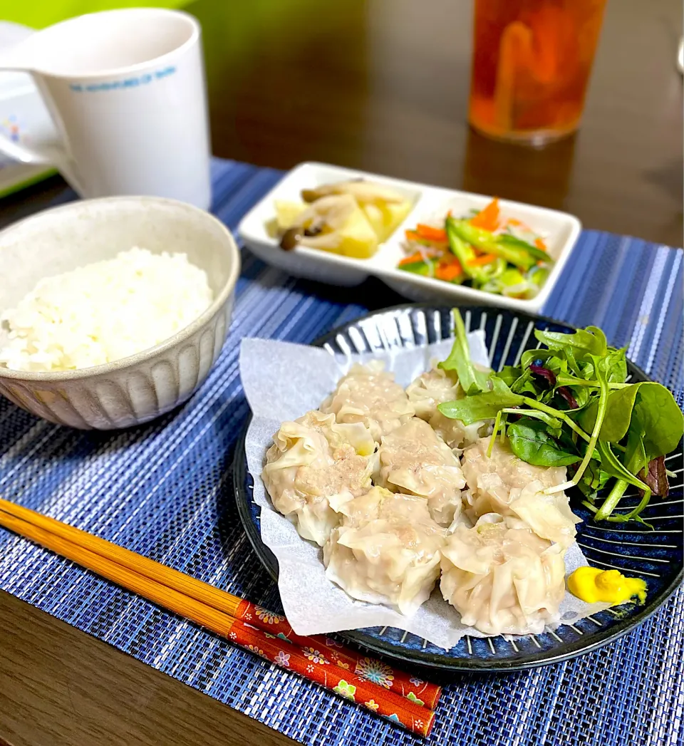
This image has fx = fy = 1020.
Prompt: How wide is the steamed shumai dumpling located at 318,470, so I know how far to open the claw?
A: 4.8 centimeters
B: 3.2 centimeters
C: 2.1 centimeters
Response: A

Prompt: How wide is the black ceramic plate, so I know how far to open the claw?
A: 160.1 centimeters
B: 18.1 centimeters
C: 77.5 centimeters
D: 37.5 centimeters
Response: B

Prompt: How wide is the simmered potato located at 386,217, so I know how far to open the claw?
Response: 2.6 centimeters.

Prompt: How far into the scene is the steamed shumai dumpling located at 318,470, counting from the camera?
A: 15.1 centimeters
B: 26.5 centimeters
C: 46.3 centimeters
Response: C

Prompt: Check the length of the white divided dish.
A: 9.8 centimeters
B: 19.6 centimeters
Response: B

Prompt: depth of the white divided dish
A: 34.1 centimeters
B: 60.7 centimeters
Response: B

